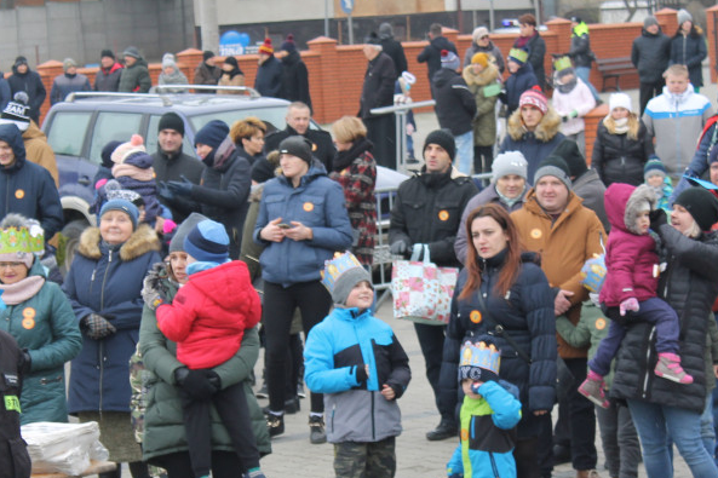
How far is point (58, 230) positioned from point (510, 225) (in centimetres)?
613

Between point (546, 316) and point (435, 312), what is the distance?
7.61 ft

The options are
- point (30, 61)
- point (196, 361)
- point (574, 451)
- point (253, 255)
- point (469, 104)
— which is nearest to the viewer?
point (196, 361)

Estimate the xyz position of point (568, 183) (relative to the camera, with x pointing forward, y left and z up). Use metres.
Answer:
(9.28, -1.28, 0.34)

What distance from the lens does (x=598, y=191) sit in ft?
33.3

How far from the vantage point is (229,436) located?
707cm

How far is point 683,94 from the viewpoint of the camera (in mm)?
14925

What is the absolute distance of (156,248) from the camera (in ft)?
29.2

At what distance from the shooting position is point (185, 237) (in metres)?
7.37

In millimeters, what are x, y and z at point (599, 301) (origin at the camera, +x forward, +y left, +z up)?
(8219, -1309, -343)

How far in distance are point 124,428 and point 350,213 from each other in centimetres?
372

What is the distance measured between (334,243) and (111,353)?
7.37 ft

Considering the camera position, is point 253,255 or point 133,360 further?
point 253,255

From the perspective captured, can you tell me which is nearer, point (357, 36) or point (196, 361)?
point (196, 361)

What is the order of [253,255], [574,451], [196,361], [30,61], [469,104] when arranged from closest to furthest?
1. [196,361]
2. [574,451]
3. [253,255]
4. [469,104]
5. [30,61]

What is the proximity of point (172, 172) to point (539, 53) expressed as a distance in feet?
44.6

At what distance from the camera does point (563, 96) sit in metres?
20.7

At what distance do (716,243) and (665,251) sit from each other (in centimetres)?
28

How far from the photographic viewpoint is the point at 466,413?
24.8 feet

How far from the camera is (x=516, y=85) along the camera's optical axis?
72.9ft

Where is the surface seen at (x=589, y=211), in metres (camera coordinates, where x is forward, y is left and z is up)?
(9.22, -1.40, 0.17)

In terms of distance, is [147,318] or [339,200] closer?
[147,318]

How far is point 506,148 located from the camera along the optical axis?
40.2ft
